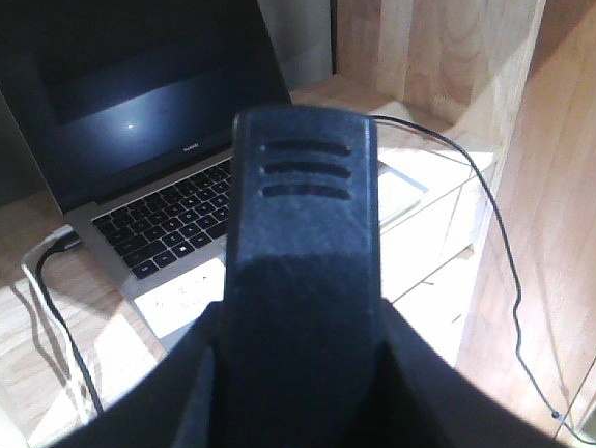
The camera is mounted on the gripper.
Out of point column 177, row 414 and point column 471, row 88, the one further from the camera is point column 471, row 88.
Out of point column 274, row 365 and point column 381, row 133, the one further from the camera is point column 381, row 133.
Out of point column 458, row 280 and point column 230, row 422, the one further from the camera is point column 458, row 280.
